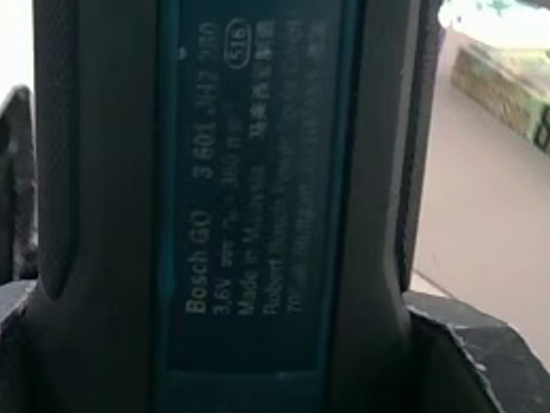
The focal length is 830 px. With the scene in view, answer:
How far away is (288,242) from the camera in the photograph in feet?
0.221

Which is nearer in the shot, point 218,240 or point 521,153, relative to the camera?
point 218,240

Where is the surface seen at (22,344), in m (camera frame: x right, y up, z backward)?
(-0.024, -0.013, -0.078)

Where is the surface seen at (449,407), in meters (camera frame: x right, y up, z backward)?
(0.015, -0.017, -0.074)

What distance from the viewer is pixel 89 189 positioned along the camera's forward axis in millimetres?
66

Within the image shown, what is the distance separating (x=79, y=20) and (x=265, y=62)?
15mm

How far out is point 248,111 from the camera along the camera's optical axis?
0.064m

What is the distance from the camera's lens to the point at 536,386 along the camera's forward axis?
71 mm

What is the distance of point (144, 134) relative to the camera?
0.064 m

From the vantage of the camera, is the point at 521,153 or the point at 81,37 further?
the point at 521,153

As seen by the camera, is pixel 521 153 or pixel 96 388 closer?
pixel 96 388

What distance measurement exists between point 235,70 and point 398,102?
0.014 m

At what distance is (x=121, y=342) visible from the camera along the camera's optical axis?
69 millimetres

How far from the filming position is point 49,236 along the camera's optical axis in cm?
7.0

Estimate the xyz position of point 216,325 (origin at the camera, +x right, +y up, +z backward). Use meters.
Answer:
(-0.005, -0.010, -0.068)

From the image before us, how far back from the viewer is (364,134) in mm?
67

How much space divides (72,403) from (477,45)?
0.660 meters

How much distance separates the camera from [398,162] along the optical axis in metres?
0.070
